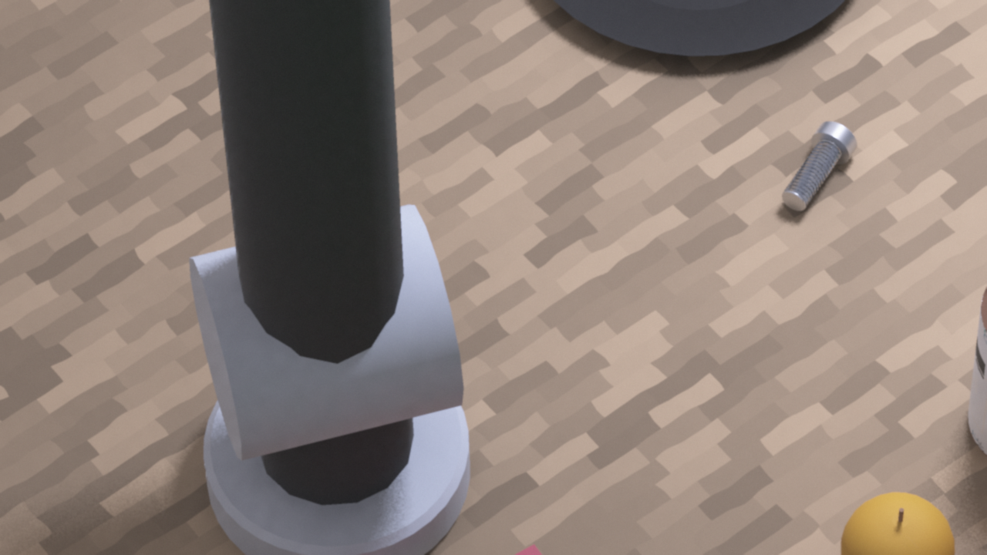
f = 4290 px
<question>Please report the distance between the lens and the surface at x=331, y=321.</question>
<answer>2.16 meters</answer>
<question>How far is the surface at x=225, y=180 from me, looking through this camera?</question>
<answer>2.47 meters</answer>
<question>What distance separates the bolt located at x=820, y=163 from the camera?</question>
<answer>2.45 meters</answer>
